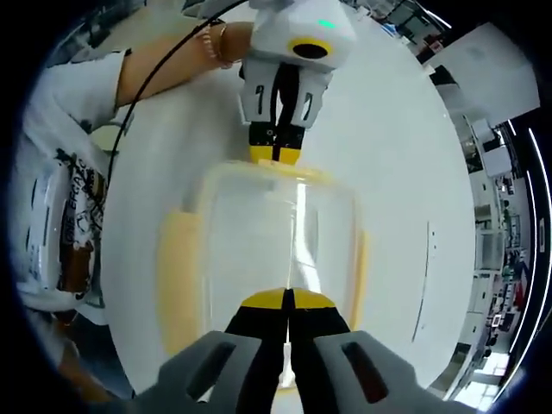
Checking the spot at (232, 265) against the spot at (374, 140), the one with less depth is the spot at (232, 265).
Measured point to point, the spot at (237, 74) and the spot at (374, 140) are 261mm apart.
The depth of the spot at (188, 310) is 156mm.
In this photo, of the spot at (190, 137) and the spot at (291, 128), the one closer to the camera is the spot at (291, 128).
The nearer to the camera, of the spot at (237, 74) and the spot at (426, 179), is the spot at (237, 74).
